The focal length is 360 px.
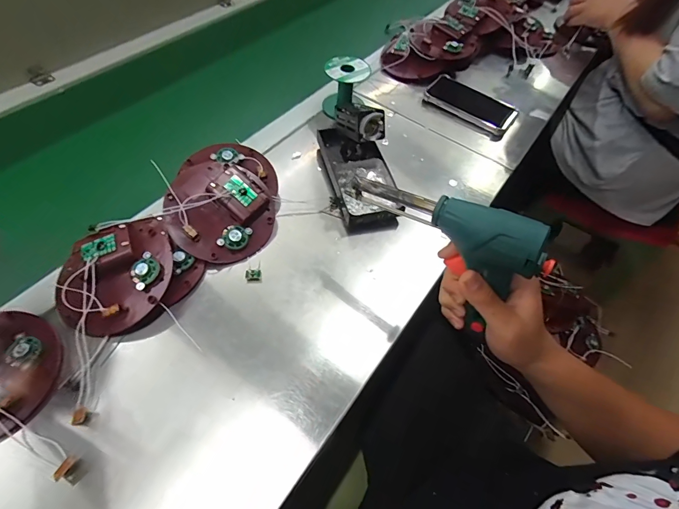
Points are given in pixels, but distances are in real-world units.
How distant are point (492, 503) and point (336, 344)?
12.06 inches

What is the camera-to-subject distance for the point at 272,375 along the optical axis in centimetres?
57.6

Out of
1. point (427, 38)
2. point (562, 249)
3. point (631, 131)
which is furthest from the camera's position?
point (562, 249)

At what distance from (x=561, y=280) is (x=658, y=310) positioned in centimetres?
113.8

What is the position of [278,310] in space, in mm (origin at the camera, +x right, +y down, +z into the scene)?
(-97, 89, 579)

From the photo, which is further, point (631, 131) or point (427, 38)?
point (631, 131)

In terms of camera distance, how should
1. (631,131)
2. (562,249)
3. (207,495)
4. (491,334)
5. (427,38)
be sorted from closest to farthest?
(491,334)
(207,495)
(427,38)
(631,131)
(562,249)

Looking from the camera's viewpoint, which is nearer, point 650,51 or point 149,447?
point 149,447

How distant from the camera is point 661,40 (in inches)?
25.90

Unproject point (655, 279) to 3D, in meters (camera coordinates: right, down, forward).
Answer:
(1.274, 0.101, 1.472)

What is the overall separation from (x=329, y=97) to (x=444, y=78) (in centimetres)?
21.0

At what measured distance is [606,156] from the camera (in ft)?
2.539

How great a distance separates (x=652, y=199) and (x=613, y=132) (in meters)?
0.184

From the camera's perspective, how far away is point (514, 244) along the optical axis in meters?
0.271

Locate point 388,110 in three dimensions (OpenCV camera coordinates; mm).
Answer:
(80, -237, 599)

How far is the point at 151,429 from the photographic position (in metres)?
0.512

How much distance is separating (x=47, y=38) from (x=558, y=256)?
205.6 centimetres

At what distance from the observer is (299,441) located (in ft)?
1.822

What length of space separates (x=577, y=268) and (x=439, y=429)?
4.198 ft

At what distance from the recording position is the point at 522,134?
59.1cm

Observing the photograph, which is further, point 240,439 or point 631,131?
point 631,131

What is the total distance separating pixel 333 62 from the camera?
1.820 feet

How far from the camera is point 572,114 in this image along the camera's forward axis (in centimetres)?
81.8
